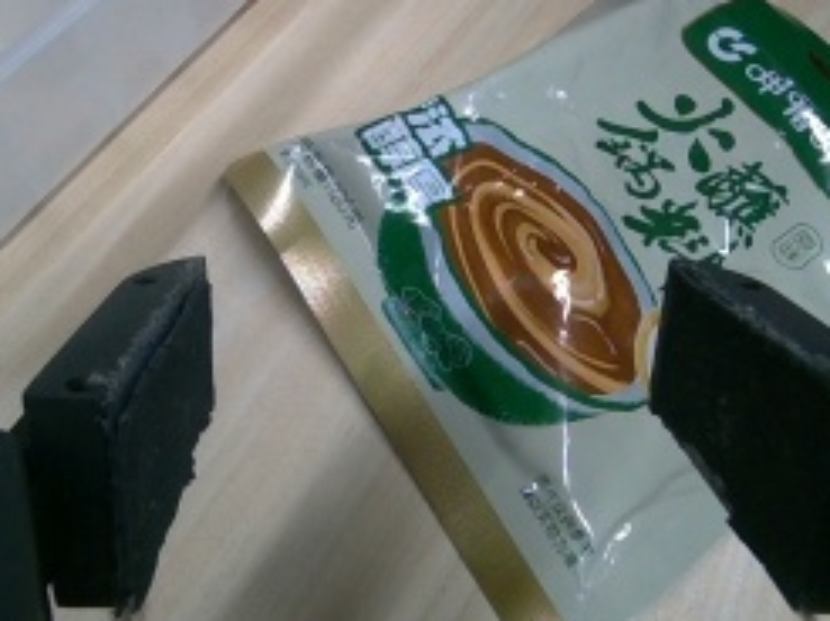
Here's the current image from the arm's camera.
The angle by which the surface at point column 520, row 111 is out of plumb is 72°.
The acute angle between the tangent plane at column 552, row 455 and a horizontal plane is 17°.
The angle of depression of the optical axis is 64°.
